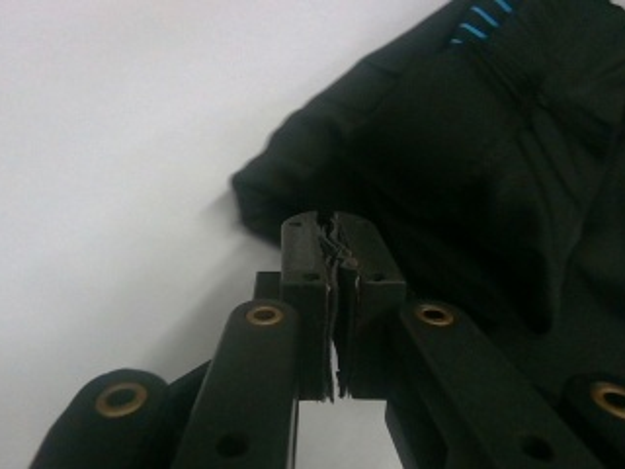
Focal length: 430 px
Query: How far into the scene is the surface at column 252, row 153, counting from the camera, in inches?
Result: 6.7
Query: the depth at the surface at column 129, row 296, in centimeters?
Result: 13.1
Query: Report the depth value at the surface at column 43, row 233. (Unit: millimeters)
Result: 138
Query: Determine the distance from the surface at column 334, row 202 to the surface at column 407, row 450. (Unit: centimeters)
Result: 9.0
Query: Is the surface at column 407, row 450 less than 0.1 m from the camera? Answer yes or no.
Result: yes
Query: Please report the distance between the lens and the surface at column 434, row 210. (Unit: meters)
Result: 0.139
